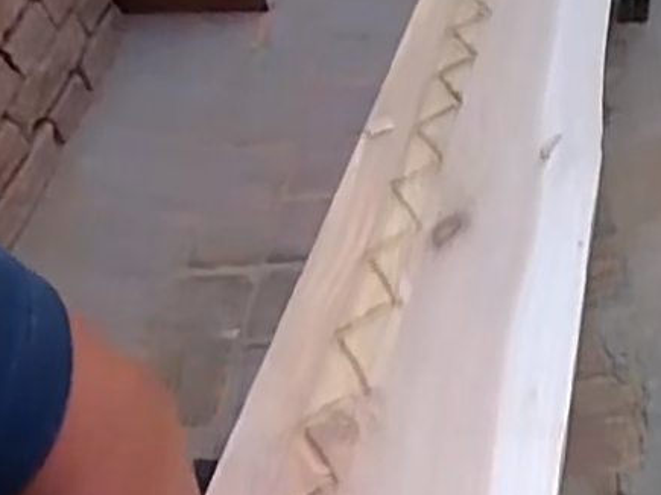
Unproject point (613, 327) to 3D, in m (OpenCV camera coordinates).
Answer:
(0.332, 0.094, 1.133)

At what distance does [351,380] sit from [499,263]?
87 millimetres

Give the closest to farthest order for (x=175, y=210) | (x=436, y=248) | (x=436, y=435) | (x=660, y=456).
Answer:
(x=436, y=435) < (x=436, y=248) < (x=660, y=456) < (x=175, y=210)

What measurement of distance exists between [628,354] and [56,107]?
2.963 ft

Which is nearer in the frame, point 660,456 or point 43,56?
point 660,456

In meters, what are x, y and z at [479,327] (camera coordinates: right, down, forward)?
(0.065, 0.034, 0.427)

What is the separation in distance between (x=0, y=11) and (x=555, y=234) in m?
1.161

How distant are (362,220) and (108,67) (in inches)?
50.51

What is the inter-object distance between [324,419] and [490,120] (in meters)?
0.194

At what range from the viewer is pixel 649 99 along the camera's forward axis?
4.307 ft

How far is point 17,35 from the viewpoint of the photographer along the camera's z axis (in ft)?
4.824

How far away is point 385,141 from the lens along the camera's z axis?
51.9 cm

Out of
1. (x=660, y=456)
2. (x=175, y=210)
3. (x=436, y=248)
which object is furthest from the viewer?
(x=175, y=210)

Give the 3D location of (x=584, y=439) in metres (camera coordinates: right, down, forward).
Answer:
(0.272, 0.206, 1.044)

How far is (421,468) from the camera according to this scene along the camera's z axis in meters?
0.388

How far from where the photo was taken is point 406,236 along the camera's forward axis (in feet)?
1.549

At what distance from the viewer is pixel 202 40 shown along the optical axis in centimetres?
172.4

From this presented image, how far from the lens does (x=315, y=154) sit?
1.428 metres

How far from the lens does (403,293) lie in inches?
17.69

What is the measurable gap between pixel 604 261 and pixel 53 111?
0.825m

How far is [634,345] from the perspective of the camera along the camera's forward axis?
1108 mm
